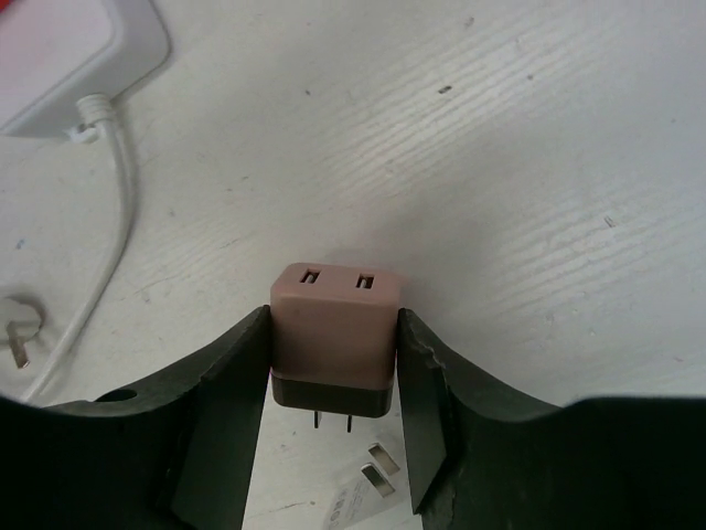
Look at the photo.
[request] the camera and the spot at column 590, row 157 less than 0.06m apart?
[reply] no
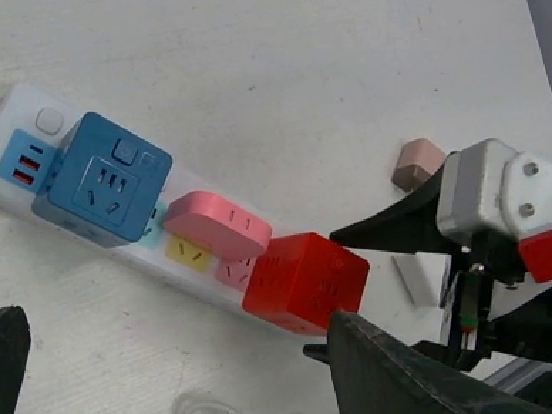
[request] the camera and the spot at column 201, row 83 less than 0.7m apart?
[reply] yes
